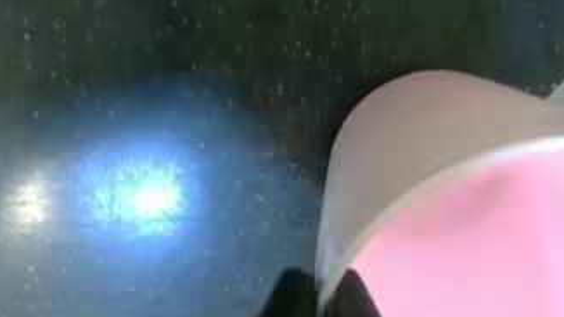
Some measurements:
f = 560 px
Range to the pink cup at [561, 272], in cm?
approx. 12.4 cm
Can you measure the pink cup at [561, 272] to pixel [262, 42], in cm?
approx. 8.8 cm
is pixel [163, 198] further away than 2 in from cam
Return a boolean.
true
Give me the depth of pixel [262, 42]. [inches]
approx. 5.6 in
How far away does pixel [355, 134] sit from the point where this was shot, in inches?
approx. 5.5 in
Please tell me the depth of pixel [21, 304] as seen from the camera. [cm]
approx. 14.6 cm
